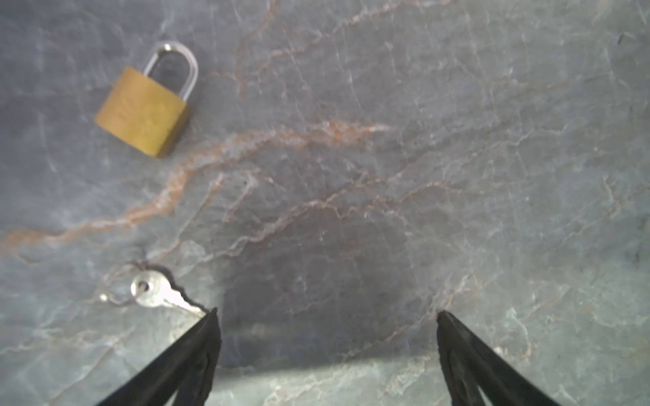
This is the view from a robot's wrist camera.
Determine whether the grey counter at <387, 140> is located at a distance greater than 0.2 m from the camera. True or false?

False

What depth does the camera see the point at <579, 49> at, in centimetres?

Around 12.3 cm

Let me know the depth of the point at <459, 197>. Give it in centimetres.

Around 11.5 cm

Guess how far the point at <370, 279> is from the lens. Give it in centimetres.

Around 11.0 cm

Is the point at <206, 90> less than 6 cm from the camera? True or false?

False

